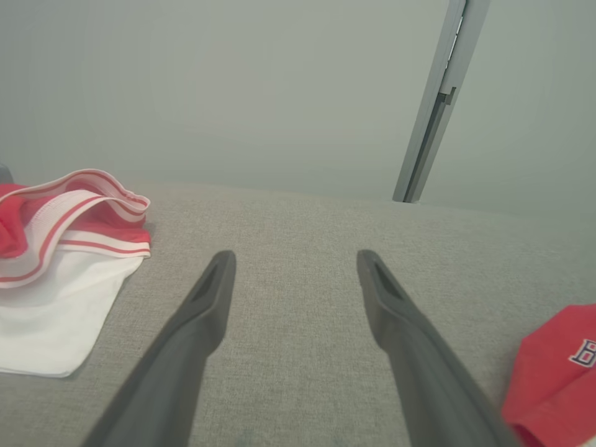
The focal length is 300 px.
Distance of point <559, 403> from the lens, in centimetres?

Close to 12.9 cm.

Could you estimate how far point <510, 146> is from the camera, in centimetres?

Maybe 66.3 cm.

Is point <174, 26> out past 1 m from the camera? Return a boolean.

False

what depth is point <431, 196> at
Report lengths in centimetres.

About 73.2 cm.

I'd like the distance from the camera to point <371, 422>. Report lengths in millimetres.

Close to 162 mm.

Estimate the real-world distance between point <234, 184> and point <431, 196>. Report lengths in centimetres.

My estimate is 46.5 cm.

